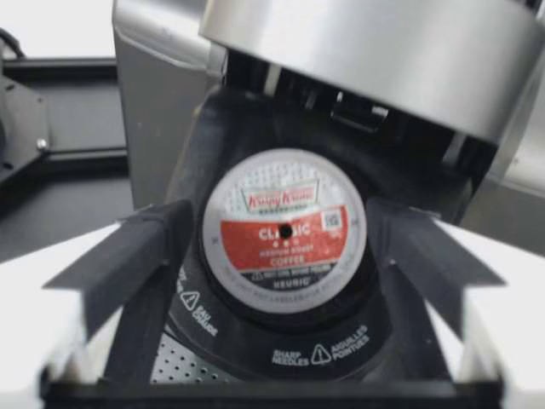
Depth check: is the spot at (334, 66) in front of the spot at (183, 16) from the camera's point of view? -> yes
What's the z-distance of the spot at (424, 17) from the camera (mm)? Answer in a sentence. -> The camera is separated from the spot at (424, 17) by 129 mm.
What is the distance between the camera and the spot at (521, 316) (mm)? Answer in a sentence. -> Looking through the camera, the spot at (521, 316) is about 64 mm away.
